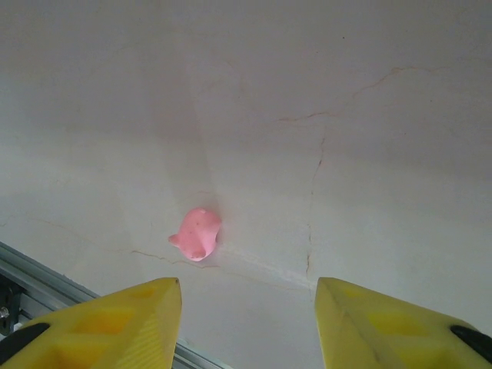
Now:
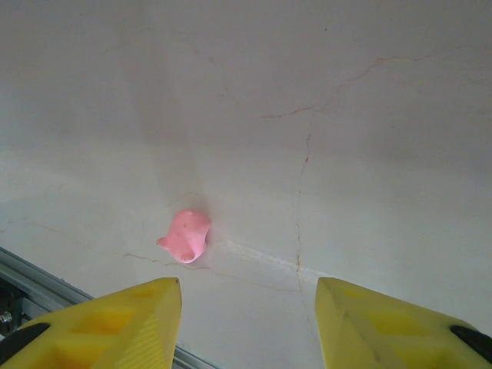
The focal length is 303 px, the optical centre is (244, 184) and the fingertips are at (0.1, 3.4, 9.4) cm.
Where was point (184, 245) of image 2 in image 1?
[196, 242]
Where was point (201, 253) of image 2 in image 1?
[211, 251]
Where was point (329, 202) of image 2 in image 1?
[340, 204]
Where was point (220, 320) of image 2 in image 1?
[226, 318]
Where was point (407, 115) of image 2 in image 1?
[419, 123]
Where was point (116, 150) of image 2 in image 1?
[125, 147]
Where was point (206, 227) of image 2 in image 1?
[217, 225]
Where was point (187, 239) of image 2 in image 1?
[199, 237]
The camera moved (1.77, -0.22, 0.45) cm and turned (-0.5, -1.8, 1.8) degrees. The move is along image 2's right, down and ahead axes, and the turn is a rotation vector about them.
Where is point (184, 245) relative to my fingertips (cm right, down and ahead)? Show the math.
Same point in image 1: (196, 242)
Lens distortion: small
Corrected for the turn = (196, 242) rotated by (0.5, 1.8, -1.8) degrees = (208, 240)
Parallax in x = 208 - 184 = 24 px
Pixels from centre = 208 - 244 = -36 px
Depth = (focal length · move right - pixels from centre · move ahead) / parallax = (303 · 1.77 - (-36) · 0.45) / 24 = (536.31 - (-16.2)) / 24 = 552.51 / 24 = 23.0 cm
Right of the camera = (x - centre x) · depth / focal length = (184 - 244) · 23.0 / 303 = -4.6 cm
Down from the camera = (y - centre y) · depth / focal length = (245 - 184) · 23.0 / 303 = 4.6 cm
Offset = (right, down, depth) - fingertips = (-4.6, 4.6, 23.0) - (0.1, 3.4, 9.4) = (-4.7, 1.2, 13.6) cm
Between the fingers? no
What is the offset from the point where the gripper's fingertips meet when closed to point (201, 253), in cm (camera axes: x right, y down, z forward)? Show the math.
Same point in image 1: (211, 251)
Lens distortion: small
Corrected for the turn = (211, 251) rotated by (0.5, 1.8, -1.8) degrees = (223, 249)
Parallax in x = 223 - 201 = 22 px
Pixels from centre = 223 - 244 = -21 px
Depth = (focal length · move right - pixels from centre · move ahead) / parallax = (303 · 1.77 - (-21) · 0.45) / 22 = (536.31 - (-9.45)) / 22 = 545.76 / 22 = 24.8 cm
Right of the camera = (x - centre x) · depth / focal length = (201 - 244) · 24.8 / 303 = -3.5 cm
Down from the camera = (y - centre y) · depth / focal length = (253 - 184) · 24.8 / 303 = 5.6 cm
Offset = (right, down, depth) - fingertips = (-3.5, 5.6, 24.8) - (0.1, 3.4, 9.4) = (-3.6, 2.2, 15.4) cm
Between the fingers? no
